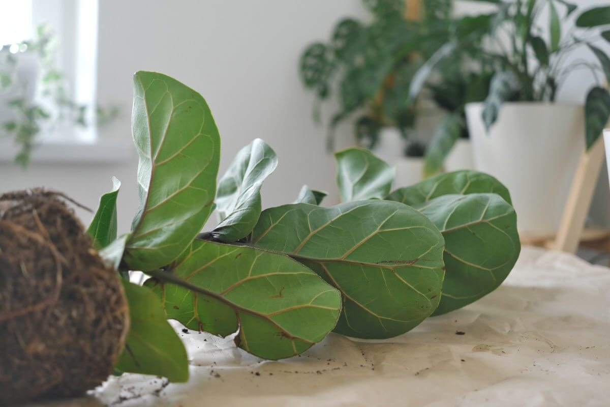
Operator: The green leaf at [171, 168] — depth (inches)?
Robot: approximately 28.7 inches
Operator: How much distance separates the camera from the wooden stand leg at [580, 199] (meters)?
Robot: approximately 1.499 meters
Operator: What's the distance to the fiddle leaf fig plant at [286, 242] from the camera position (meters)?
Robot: approximately 0.791 meters
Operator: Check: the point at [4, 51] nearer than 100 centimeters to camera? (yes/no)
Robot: no
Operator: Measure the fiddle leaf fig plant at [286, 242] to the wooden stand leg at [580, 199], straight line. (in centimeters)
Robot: approximately 87.8 centimeters
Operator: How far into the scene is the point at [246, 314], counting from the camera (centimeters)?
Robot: approximately 74.7 centimeters
